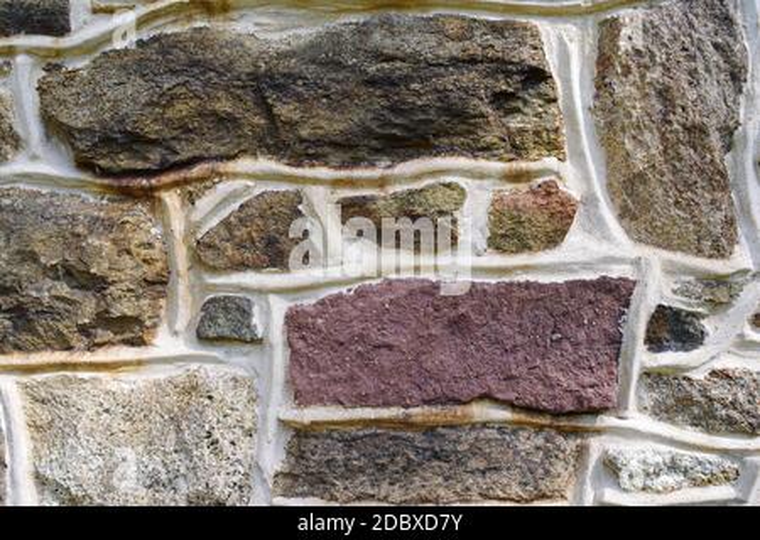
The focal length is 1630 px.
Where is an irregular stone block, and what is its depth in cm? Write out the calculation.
Location: (313, 95)
Edges: (44, 105), (556, 90)
Size in pixels = sqrt((556 - 44)^2 + (105 - 90)^2) = 512 px
Actual size ≈ 55.1 cm
Distance from the camera = focal length * actual size / size in pixels = 1630 * 55.1 / 512 = 175.4 cm
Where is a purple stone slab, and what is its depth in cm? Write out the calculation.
Location: (461, 345)
Edges: (293, 351), (620, 341)
Size in pixels = sqrt((620 - 293)^2 + (351 - 341)^2) = 327 px
Actual size ≈ 35.0 cm
Distance from the camera = focal length * actual size / size in pixels = 1630 * 35.0 / 327 = 174.5 cm
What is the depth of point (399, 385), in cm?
173.0
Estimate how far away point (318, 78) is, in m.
1.750
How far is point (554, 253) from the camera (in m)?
1.757
